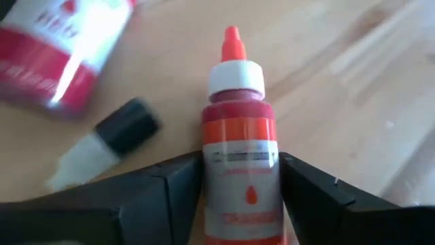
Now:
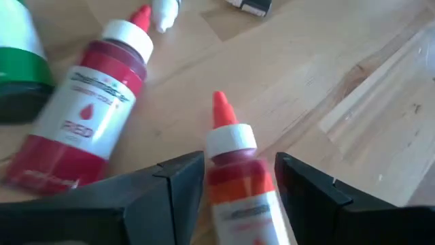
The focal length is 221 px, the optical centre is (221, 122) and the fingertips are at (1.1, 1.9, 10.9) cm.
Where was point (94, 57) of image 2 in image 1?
out of view
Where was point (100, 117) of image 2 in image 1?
[86, 17]
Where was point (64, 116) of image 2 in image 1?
[41, 7]
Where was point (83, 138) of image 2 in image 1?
[65, 36]
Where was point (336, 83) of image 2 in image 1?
[349, 25]
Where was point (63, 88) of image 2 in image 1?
out of view
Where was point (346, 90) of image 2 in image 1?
[359, 33]
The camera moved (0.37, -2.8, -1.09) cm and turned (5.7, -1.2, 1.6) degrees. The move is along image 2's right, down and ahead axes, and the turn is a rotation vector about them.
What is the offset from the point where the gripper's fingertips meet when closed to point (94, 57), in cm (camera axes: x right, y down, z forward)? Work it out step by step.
Same point in image 1: out of view, so can't triangulate
Depth ~ 10.7 cm
Right of the camera = (x - centre x) * depth / focal length = (94 - 221) * 10.7 / 221 = -6.1 cm
Down from the camera = (y - centre y) * depth / focal length = (57 - 122) * 10.7 / 221 = -3.1 cm
Offset = (right, down, depth) - fingertips = (-6.1, -3.1, 10.7) - (1.1, 1.9, 10.9) = (-7.2, -5.0, -0.2) cm
Between the fingers? no
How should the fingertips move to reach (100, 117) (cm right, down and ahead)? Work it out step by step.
Same point in image 1: (86, 17)
Lens distortion: small
With the camera's turn undone = (86, 17) rotated by (-5.7, 1.2, -1.6) degrees = (95, 47)
Disparity in y = 47 - 117 = -70 px
Pixels from centre = 47 - 122 = -75 px
Depth = (focal length * move down - pixels from centre * move ahead) / disparity = (221 * (-2.8) - (-75) * (-1.09)) / (-70) = (-618.8 - 81.75) / (-70) = -700.55 / (-70) = 10.0 cm
Right of the camera = (x - centre x) * depth / focal length = (100 - 221) * 10.0 / 221 = -5.5 cm
Down from the camera = (y - centre y) * depth / focal length = (117 - 122) * 10.0 / 221 = -0.2 cm
Offset = (right, down, depth) - fingertips = (-5.5, -0.2, 10.0) - (1.1, 1.9, 10.9) = (-6.6, -2.1, -0.9) cm
Between the fingers? no
